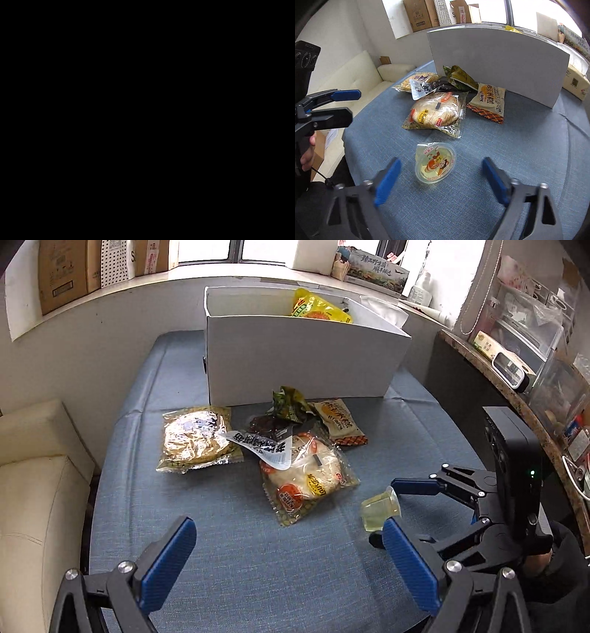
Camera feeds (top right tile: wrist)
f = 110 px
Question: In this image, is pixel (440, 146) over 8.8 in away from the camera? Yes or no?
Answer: no

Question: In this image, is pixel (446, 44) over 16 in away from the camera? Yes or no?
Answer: no

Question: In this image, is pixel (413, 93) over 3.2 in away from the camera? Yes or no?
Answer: yes

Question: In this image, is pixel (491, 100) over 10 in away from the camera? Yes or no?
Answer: no

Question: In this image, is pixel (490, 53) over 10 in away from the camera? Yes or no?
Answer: no

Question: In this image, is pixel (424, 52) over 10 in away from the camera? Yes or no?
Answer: yes

